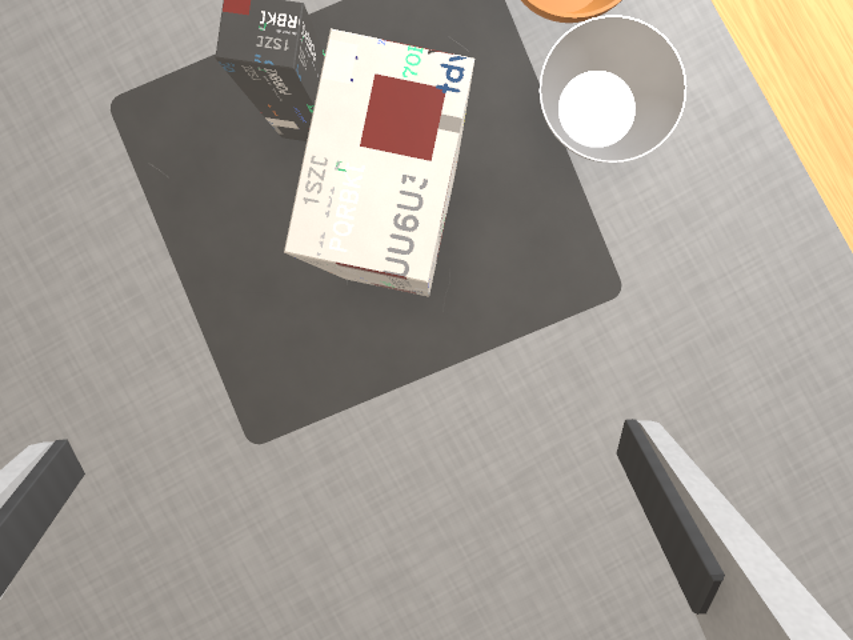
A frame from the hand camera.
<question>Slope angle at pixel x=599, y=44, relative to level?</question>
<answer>57°</answer>
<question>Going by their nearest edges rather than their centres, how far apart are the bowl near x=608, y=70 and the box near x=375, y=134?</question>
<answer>0.077 m</answer>
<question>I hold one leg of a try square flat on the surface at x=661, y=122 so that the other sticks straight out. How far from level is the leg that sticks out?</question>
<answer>29°</answer>
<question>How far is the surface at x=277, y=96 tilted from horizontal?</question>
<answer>90°</answer>
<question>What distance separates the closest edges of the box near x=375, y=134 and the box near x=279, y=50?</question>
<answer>0.033 m</answer>
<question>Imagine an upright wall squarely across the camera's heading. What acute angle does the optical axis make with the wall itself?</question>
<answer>1°</answer>
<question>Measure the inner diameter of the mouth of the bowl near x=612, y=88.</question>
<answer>0.120 m</answer>
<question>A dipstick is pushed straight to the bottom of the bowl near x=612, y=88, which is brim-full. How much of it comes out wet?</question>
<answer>0.041 m</answer>
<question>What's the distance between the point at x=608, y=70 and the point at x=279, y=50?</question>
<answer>0.301 m</answer>
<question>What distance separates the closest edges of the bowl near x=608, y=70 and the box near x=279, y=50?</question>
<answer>0.172 m</answer>
